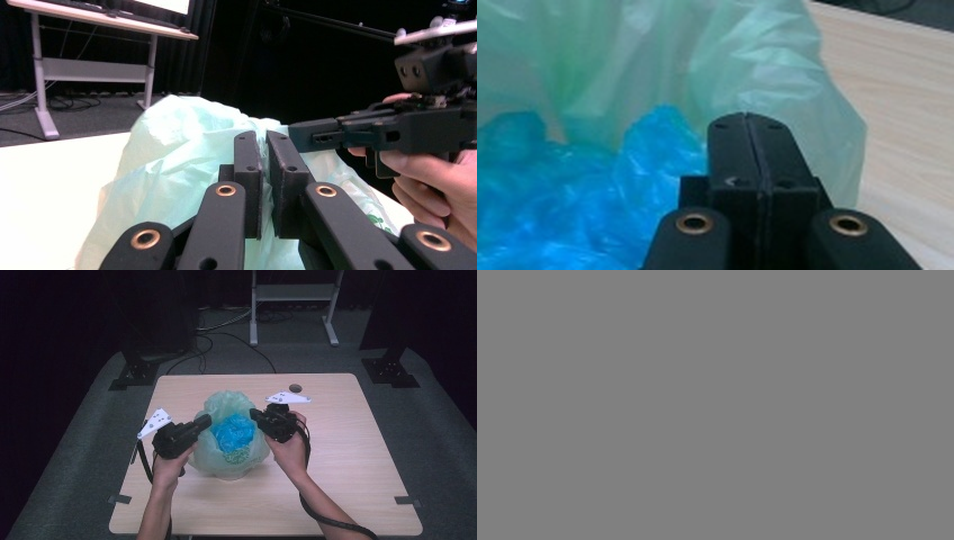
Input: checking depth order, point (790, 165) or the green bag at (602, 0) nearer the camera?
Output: point (790, 165)
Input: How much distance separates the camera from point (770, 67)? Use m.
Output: 0.170
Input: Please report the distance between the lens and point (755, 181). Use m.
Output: 0.081
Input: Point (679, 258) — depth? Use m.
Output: 0.062
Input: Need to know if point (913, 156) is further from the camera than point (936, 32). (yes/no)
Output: No.
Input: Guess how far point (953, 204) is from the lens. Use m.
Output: 0.307
